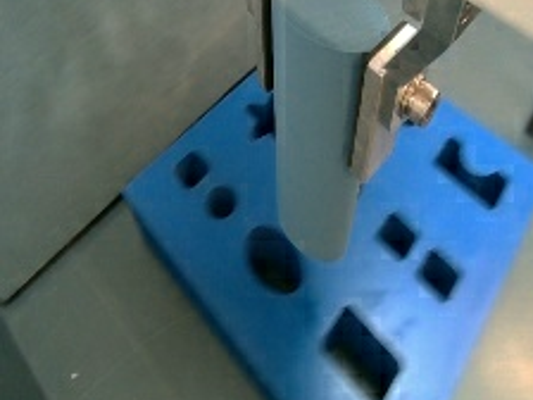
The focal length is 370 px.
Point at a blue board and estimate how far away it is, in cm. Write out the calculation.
Location: (365, 353)
Edges: (240, 358), (492, 137)
Span in pixels = √((492 - 240)² + (358 - 137)²) = 335 px
Physical span ≈ 23.8 cm
Depth = focal length × physical span / span in pixels = 370 × 23.8 / 335 = 26.3 cm
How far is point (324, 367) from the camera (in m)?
0.219
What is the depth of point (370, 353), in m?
0.248
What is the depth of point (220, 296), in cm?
23.8
